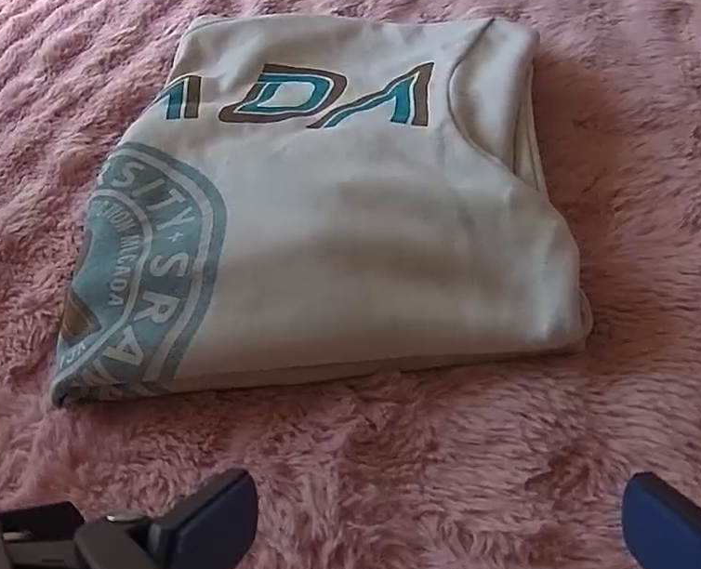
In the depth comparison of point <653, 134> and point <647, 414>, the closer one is point <647, 414>.
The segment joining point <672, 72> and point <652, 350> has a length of 9.0 inches.
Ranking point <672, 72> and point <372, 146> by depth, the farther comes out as point <672, 72>.
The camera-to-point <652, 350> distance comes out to 10.4 inches.
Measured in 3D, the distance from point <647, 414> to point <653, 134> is 7.4 inches.
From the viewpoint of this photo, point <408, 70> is 16.3 inches away.
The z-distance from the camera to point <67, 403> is 12.3 inches.
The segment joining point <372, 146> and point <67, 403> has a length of 7.6 inches.
